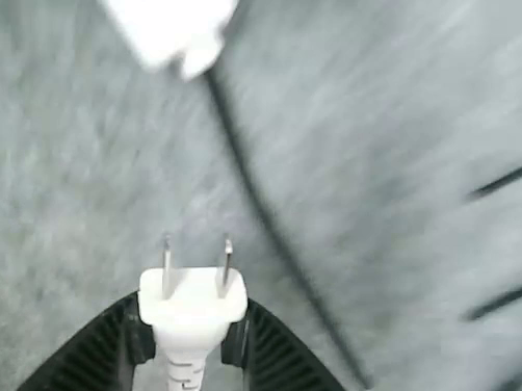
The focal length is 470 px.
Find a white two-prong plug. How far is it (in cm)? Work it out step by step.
Location: (190, 305)
Edge pixels: (140, 317), (242, 317)
Span in pixels = 242 - 140 = 102 px
Physical span ~ 2.4 cm
Depth = focal length * physical span / span in pixels = 470 * 2.4 / 102 = 11.1 cm
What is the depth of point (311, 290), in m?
0.182
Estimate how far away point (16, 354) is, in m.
0.172
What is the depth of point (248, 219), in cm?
16.6
